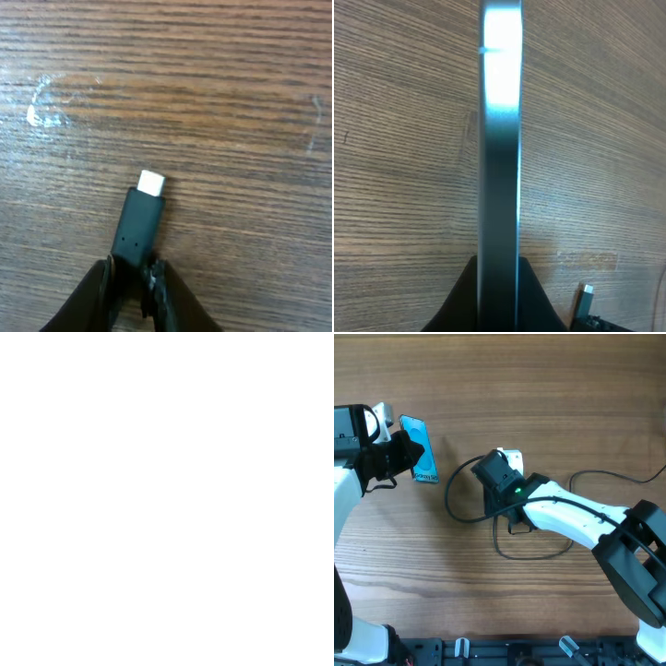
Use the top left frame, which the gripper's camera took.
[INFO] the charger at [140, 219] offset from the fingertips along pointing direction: 0.6 cm
